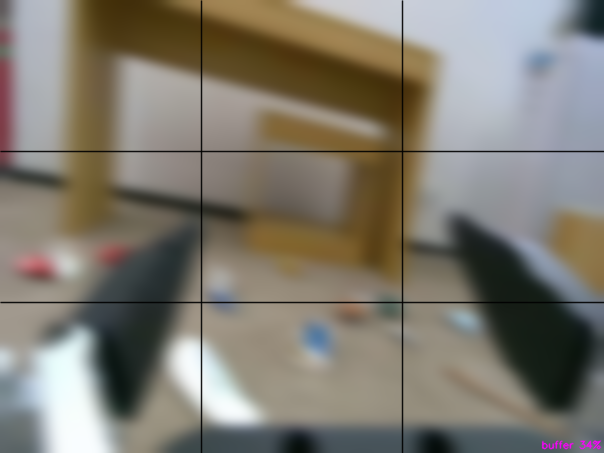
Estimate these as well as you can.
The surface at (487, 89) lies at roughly 2.0m from the camera.
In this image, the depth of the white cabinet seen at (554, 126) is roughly 1.5m.
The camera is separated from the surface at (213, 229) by 1.5m.
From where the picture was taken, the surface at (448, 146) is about 2.0m away.
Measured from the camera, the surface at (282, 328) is 0.9m away.
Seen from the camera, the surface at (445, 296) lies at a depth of 1.4m.
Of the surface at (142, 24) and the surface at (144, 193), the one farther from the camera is the surface at (144, 193).
